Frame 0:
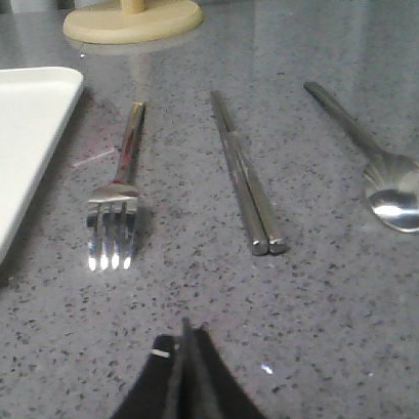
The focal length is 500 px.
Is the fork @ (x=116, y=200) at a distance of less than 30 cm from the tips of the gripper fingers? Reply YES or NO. YES
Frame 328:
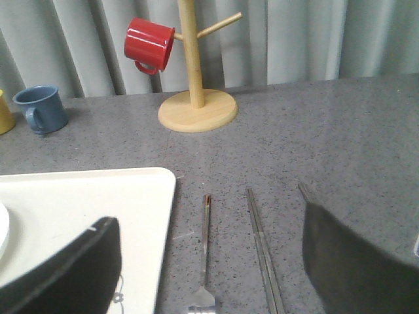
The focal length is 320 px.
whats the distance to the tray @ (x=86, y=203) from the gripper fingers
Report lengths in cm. 35.1
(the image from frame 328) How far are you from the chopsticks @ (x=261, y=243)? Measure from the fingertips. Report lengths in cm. 25.2
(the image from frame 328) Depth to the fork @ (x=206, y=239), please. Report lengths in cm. 36.2
